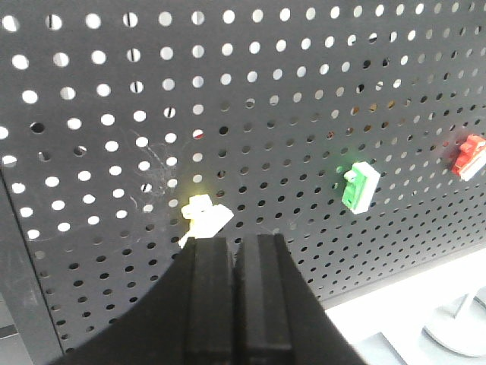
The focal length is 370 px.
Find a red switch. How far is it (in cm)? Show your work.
Location: (471, 156)
Edge pixels: (464, 179), (479, 136)
Size in the image = √((479 - 464)² + (179 - 136)²) = 46 px
Physical size ≈ 4.0 cm
Depth = focal length × physical size / size in the image = 370 × 4.0 / 46 = 32.2 cm
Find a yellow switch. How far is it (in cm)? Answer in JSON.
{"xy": [206, 215], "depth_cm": 24.1}
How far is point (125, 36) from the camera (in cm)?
18.0
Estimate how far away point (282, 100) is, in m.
0.232
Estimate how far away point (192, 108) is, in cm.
21.1
